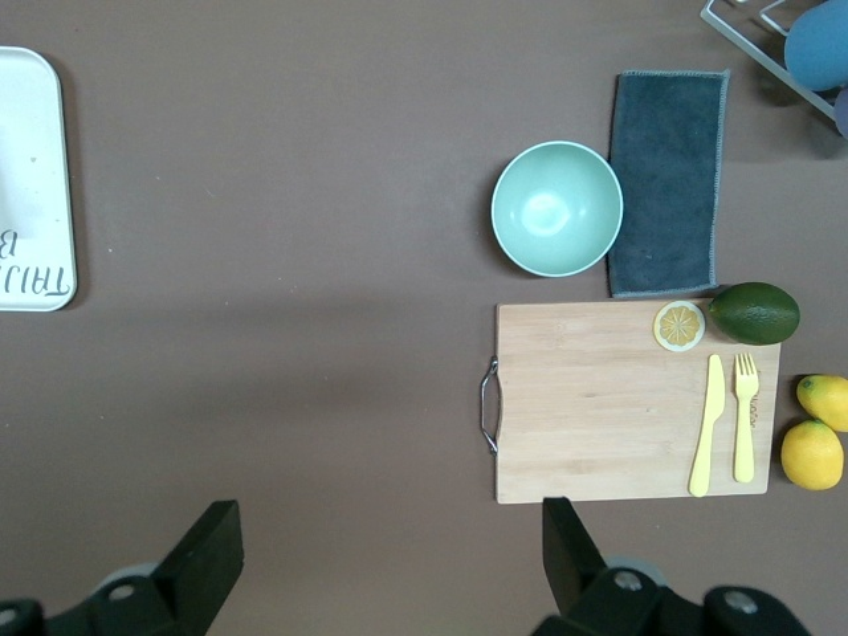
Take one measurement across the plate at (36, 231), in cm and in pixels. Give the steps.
Actual size ≈ 26.3 cm
Opposite edges: (38, 54), (38, 310)
Size in the image = 310 - 54 = 256 px
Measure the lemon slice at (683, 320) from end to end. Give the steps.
Actual size ≈ 5.8 cm
Opposite edges: (660, 345), (697, 307)
Size in the image = √((697 - 660)² + (345 - 307)²) = 53 px
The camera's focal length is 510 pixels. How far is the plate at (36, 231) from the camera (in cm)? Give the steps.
Distance from the camera = focal length × actual size / size in the image = 510 × 26.3 / 256 = 52.4 cm
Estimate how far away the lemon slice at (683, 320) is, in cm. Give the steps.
Distance from the camera = focal length × actual size / size in the image = 510 × 5.8 / 53 = 55.8 cm
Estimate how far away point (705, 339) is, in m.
0.577
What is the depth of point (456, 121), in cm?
54.3
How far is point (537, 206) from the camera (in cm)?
55.0
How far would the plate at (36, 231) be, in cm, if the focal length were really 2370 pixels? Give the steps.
Distance from the camera = focal length × actual size / size in the image = 2370 × 26.3 / 256 = 243.5 cm
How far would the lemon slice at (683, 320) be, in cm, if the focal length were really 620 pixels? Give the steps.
Distance from the camera = focal length × actual size / size in the image = 620 × 5.8 / 53 = 67.8 cm
